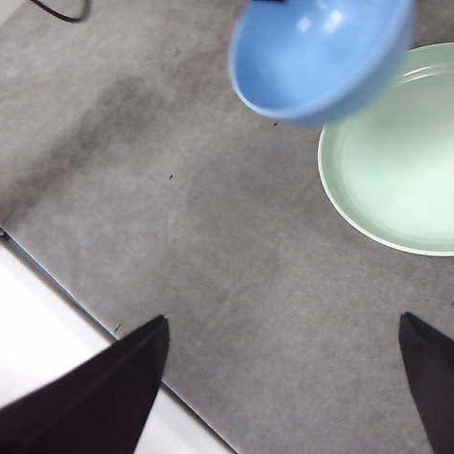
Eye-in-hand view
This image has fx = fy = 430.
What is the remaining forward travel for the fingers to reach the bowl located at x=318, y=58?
11.9 in.
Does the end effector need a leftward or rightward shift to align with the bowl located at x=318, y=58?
Right.
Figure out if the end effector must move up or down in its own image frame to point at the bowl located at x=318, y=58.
Up.
